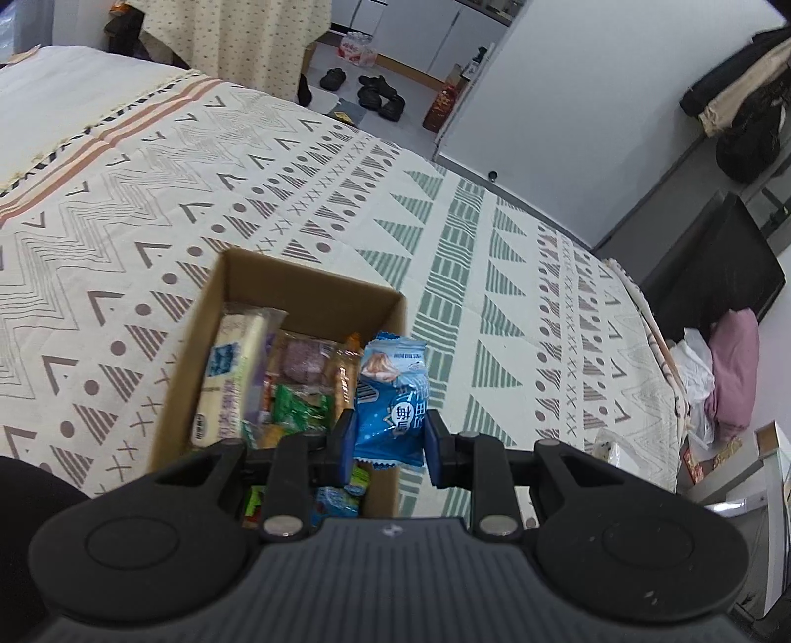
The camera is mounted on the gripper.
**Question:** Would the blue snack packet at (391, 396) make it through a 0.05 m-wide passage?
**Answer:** yes

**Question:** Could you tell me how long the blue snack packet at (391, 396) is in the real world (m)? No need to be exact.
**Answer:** 0.05 m

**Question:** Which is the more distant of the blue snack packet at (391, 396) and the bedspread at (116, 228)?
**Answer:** the bedspread

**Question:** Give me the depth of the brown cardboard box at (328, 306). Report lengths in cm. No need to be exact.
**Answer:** 30 cm

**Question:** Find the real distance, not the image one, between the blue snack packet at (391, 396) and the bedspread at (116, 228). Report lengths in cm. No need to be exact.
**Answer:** 39 cm

